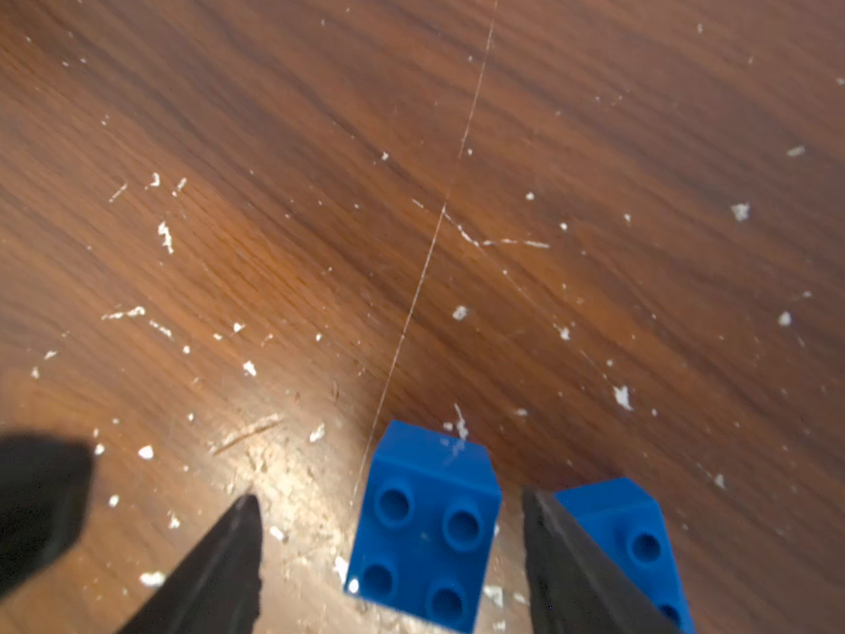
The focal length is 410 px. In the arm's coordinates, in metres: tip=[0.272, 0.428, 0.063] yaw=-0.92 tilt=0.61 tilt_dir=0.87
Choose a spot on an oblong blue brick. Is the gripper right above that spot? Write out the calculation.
Oblong blue brick: at (640, 539)
Where the gripper would land: (381, 520)
Error right in the picture ≈ 0.065 m
Error up in the picture ≈ -0.008 m
Picture right, in the arm's axes = (cos(yaw), sin(yaw)) = (cos(-0.92), sin(-0.92)) = (0.606, -0.796)
Picture up, in the arm's axes = (-sin(yaw), cos(yaw)) = (0.796, 0.606)
Move = error right × picture right + error up × picture up = 0.065 × (0.606, -0.796) + (-0.008) × (0.796, 0.606) = (0.033, -0.057) m
Goal = tip + move = (0.272, 0.428) + (0.033, -0.057) = (0.305, 0.371) m
Distance to move = √(0.033² + (-0.057)²) = 0.066 m
Lined up (within 0.02 m)? 0.066 ≥ 0.02, so no
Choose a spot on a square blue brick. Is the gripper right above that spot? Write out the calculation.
Square blue brick: at (427, 526)
Where the gripper would land: (381, 520)
Error right in the picture ≈ 0.011 m
Error up in the picture ≈ -0.001 m
Picture right, in the arm's axes = (cos(yaw), sin(yaw)) = (cos(-0.92), sin(-0.92)) = (0.606, -0.796)
Picture up, in the arm's axes = (-sin(yaw), cos(yaw)) = (0.796, 0.606)
Move = error right × picture right + error up × picture up = 0.011 × (0.606, -0.796) + (-0.001) × (0.796, 0.606) = (0.006, -0.009) m
Goal = tip + move = (0.272, 0.428) + (0.006, -0.009) = (0.278, 0.419) m
Distance to move = √(0.006² + (-0.009)²) = 0.011 m
Lined up (within 0.02 m)? 0.011 < 0.02, so yes
